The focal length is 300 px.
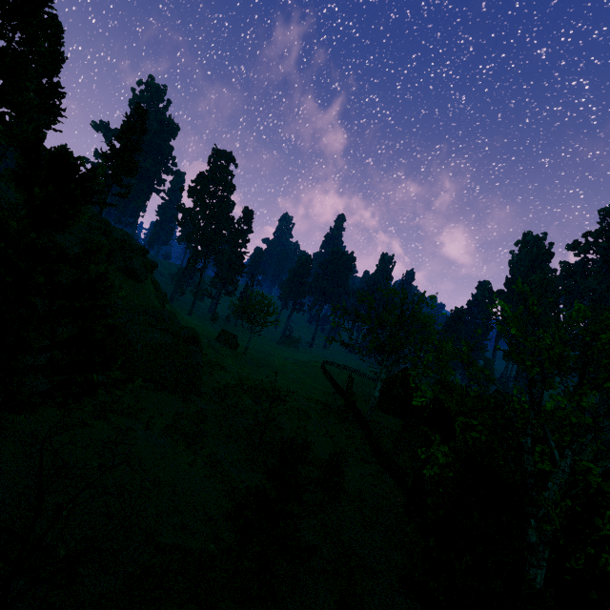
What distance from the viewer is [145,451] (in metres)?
16.5

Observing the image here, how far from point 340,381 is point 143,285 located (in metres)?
42.6

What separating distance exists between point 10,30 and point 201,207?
51.8 metres

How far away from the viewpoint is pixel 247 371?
134 feet

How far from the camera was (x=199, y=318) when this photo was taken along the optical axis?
254 feet

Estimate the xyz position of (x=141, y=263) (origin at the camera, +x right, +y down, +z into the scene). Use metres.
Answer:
(-19.53, -4.95, 36.44)

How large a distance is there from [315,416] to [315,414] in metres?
0.34

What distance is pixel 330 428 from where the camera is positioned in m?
31.9

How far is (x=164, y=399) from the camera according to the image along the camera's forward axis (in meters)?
23.0

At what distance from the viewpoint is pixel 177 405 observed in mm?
23172

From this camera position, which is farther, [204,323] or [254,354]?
[204,323]

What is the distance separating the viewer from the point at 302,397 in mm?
37750

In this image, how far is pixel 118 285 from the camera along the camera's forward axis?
33.5m

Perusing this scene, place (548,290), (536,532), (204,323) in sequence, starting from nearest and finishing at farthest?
(536,532) < (204,323) < (548,290)

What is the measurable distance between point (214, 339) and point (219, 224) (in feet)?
125

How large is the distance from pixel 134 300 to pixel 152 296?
4543 mm

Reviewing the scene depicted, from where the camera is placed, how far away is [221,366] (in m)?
37.4

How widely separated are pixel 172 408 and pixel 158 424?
2822 mm

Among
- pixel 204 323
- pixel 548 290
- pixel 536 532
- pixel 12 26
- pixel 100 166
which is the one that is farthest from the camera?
pixel 548 290

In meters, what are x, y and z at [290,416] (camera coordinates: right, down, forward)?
(-1.52, 11.49, 31.28)

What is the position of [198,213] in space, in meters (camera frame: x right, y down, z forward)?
(-25.52, -21.86, 73.25)
